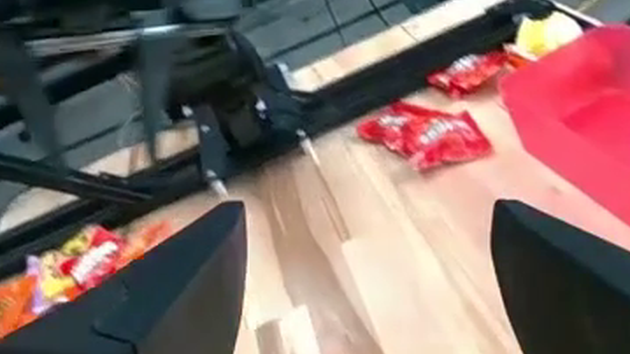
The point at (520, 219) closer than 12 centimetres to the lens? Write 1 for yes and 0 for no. 1
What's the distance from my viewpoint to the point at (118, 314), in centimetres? about 6.5 centimetres
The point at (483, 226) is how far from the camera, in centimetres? about 45.5 centimetres
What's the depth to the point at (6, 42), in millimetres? about 294 millimetres
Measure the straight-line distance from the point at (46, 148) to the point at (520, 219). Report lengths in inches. about 11.2 inches
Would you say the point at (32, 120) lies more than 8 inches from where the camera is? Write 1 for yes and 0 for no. 1
